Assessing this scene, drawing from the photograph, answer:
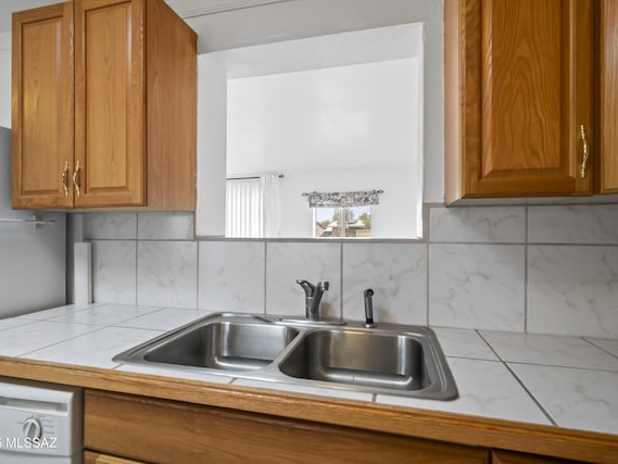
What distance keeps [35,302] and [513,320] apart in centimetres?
197

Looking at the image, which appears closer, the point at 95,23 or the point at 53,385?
the point at 53,385

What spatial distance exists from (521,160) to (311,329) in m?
0.83

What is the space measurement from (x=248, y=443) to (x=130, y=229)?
1182 mm

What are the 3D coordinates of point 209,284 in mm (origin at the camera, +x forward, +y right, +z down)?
(1411, -442, 231)

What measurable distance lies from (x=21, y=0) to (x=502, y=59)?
220 centimetres

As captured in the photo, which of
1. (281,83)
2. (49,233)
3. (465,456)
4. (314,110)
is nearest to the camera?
(465,456)

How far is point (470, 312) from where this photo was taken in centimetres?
116

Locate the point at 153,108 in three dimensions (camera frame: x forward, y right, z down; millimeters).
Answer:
(1162, -566, -451)

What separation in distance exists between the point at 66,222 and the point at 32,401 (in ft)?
3.38

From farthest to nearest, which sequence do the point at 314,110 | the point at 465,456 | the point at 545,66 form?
the point at 314,110 > the point at 545,66 > the point at 465,456

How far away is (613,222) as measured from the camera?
1050mm

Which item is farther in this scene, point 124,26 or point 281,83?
point 281,83

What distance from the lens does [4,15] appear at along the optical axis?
1.70m

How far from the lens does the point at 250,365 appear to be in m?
1.21

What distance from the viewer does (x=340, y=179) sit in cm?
493

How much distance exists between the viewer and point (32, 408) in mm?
828

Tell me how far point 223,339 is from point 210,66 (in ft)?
3.95

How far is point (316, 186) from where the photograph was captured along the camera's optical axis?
5.04 m

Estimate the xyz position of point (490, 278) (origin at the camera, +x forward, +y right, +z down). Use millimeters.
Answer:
(1143, 650, 168)

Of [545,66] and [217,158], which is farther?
[217,158]

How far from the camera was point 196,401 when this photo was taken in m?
0.71

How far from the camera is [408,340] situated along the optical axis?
109 centimetres
